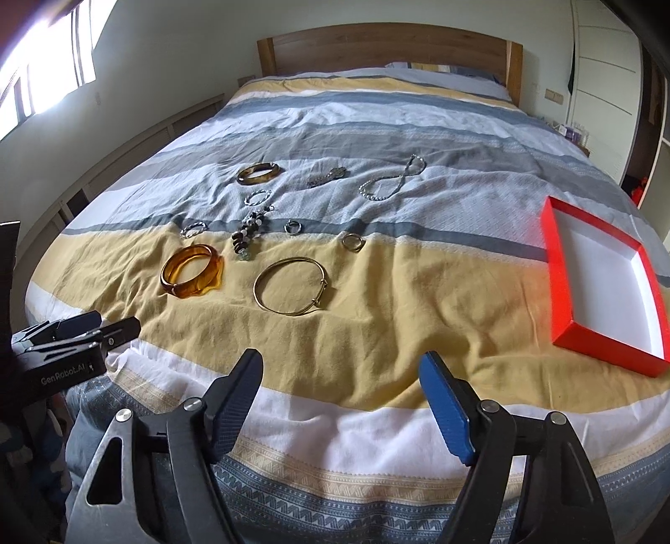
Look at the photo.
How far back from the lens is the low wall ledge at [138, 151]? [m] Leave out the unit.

1.052

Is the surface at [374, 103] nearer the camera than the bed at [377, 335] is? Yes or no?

no

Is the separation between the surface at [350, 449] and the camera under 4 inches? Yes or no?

no

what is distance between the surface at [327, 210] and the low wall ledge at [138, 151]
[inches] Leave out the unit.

63.2

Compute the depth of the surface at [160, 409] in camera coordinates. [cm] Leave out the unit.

14.2

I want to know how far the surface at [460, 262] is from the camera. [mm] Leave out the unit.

236

